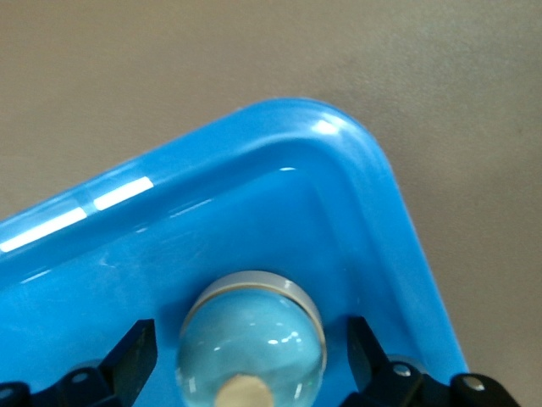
[request] So how far away from us is the surface at (34, 19) in this picture (centimeters)?
[reply] 14.0 cm
[request] What's the camera depth reading for the surface at (262, 134) (centimeters)?
[reply] 10.6 cm
[request] distance camera the surface at (355, 287)
Report lengths in centimeters.
[reply] 14.6 cm
[request] Based on this photo, what's the distance between the surface at (34, 19) and the surface at (394, 154) (centimeters)?
[reply] 16.6 cm
